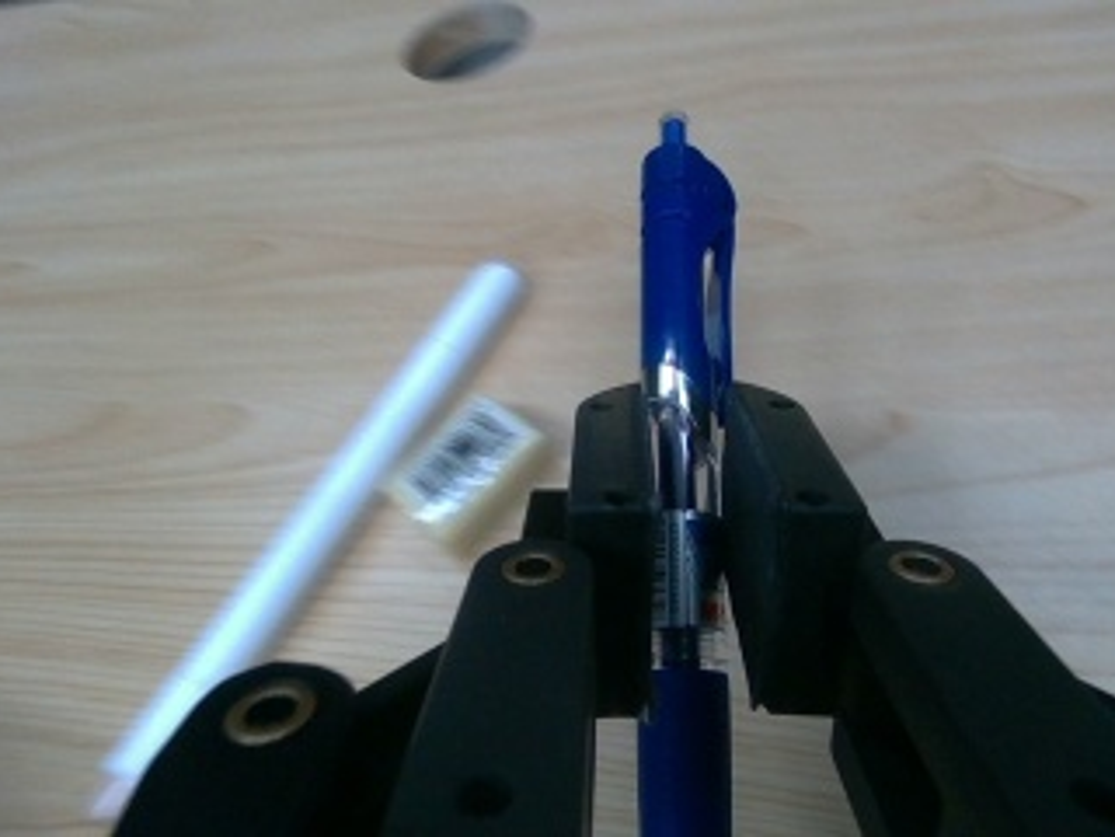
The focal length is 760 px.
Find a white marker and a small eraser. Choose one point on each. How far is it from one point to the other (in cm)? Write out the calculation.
White marker: at (242, 632), depth ≈ 15.8 cm
Small eraser: at (465, 479), depth ≈ 16.3 cm
Gap across the image ≈ 5.6 cm
Depth gap = 16.3 - 15.8 = 0.5 cm
Straight-line distance = √(gap across the image² + depth gap²) = √(5.6² + 0.5²) = 5.6 cm
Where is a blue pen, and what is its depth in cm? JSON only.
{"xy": [688, 204], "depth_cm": 13.6}
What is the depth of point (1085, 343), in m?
0.164
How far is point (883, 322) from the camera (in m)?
0.177
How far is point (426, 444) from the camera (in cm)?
17.0
